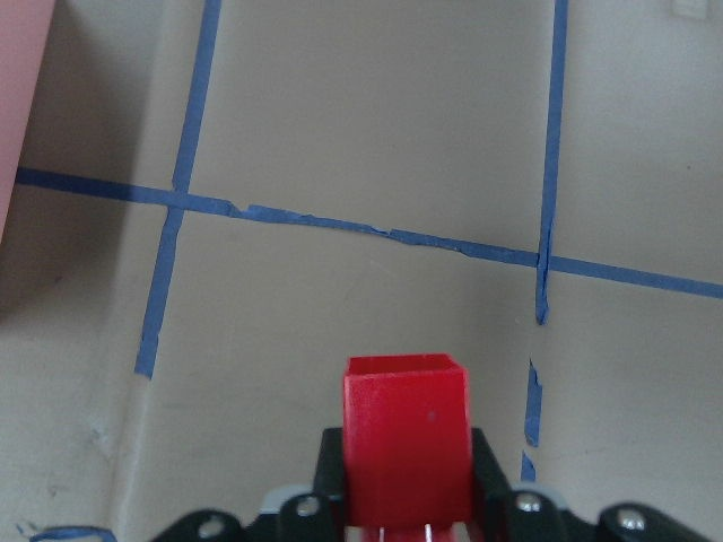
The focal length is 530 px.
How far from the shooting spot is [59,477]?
0.288 m

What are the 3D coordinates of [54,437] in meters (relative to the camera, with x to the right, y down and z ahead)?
(-0.171, 0.092, 0.289)

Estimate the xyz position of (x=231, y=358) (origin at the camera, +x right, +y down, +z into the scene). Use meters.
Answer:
(-0.078, 0.052, 0.310)

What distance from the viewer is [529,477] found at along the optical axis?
0.333 m

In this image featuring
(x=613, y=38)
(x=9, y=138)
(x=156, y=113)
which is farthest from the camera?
(x=613, y=38)

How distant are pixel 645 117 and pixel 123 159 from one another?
355mm

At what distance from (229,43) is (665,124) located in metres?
0.310

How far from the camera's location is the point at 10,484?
0.283m

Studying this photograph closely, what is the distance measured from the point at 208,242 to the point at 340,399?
12.3cm

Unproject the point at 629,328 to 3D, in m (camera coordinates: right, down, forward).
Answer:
(0.180, 0.039, 0.356)

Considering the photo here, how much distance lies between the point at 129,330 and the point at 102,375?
2.9 centimetres

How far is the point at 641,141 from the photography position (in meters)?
0.375

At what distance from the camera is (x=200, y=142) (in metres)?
0.322

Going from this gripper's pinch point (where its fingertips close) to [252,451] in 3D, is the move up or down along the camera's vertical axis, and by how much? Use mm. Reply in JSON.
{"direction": "down", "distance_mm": 47}

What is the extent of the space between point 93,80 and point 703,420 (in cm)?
45.3

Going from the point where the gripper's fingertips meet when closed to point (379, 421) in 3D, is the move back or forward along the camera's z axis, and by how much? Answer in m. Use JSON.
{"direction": "back", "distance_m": 0.030}

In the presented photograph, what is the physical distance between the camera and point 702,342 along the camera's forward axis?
1.195 ft

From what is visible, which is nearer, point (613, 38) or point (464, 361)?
point (464, 361)

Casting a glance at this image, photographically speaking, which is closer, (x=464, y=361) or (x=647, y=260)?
(x=464, y=361)

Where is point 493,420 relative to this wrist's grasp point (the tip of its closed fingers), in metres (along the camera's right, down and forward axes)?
(0.070, 0.037, 0.172)

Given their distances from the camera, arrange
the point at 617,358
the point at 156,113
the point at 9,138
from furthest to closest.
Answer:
the point at 617,358 > the point at 156,113 > the point at 9,138

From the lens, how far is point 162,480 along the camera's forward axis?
0.296 m

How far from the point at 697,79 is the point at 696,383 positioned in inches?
8.78

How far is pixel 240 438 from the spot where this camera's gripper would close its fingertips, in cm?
17.2

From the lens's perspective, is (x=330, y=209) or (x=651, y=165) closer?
(x=330, y=209)

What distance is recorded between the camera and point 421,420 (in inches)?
5.11

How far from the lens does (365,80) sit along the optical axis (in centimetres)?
34.5
